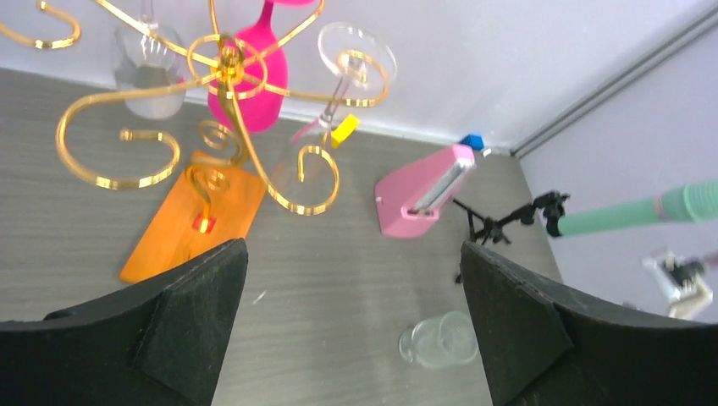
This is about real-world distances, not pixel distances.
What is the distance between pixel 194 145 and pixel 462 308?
0.54 metres

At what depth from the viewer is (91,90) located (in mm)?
546

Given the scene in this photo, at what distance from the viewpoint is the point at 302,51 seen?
1.900 feet

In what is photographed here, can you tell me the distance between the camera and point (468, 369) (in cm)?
61.5

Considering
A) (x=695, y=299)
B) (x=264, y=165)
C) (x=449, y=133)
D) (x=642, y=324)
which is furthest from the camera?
(x=449, y=133)

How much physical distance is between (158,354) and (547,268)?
87.8cm

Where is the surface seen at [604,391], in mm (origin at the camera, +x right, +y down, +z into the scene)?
(43, 33, 64)

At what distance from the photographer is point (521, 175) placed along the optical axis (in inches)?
36.57

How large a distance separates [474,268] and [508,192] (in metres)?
0.81

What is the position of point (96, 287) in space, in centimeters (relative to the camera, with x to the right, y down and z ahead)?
(-31.8, 10.1, 44.0)

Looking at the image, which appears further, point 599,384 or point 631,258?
point 631,258

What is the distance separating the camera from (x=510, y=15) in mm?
582

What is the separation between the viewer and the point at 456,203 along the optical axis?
0.74m

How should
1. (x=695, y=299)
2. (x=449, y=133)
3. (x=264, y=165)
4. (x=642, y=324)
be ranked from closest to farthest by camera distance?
(x=642, y=324) < (x=695, y=299) < (x=264, y=165) < (x=449, y=133)

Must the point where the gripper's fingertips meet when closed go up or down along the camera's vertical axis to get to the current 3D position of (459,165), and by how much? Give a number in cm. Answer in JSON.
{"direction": "up", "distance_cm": 7.5}

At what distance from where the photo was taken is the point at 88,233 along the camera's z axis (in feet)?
1.51

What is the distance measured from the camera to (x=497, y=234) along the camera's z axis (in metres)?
0.70

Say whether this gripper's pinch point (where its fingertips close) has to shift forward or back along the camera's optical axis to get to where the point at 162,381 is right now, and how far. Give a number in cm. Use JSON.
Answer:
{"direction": "back", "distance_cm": 6.4}

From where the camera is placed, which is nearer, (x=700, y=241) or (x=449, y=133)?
(x=700, y=241)

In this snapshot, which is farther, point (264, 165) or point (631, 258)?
point (631, 258)

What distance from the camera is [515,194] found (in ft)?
2.89

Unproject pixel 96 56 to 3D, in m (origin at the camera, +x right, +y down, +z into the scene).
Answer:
(-0.377, -0.212, 0.519)

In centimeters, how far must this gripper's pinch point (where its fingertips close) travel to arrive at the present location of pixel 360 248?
48.1

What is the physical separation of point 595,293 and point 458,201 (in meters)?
0.37

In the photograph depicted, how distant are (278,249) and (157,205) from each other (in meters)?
0.18

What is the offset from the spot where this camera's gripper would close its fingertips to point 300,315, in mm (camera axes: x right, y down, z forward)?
(-82, 145, 383)

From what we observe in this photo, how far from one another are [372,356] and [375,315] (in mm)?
61
